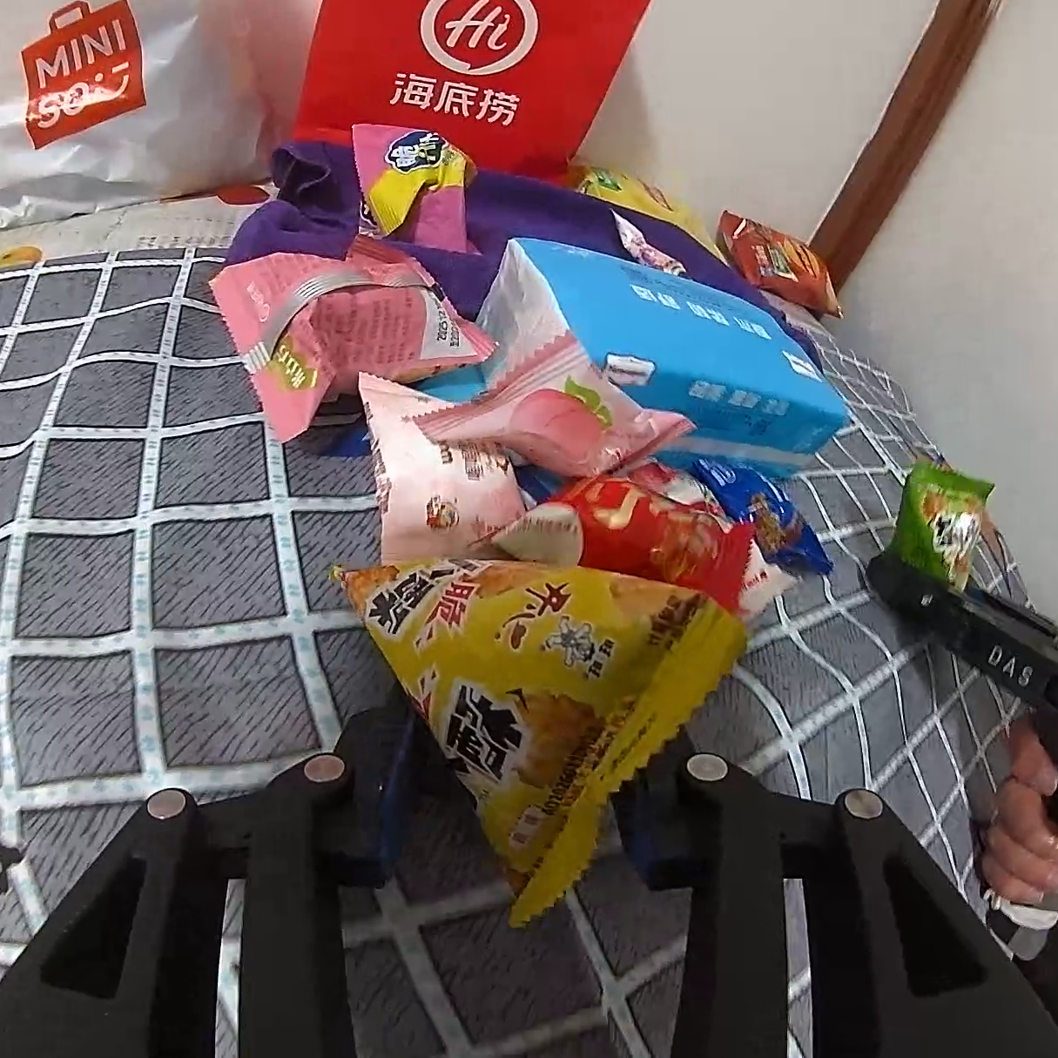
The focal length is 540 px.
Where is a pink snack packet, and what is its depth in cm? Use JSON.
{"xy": [442, 497], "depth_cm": 14.4}
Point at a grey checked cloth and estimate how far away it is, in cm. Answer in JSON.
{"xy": [84, 603], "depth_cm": 10.7}
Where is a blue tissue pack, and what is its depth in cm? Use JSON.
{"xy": [679, 344], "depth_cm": 17.7}
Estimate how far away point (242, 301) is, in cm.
15.3
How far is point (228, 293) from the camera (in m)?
0.156
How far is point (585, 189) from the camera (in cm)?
40.0
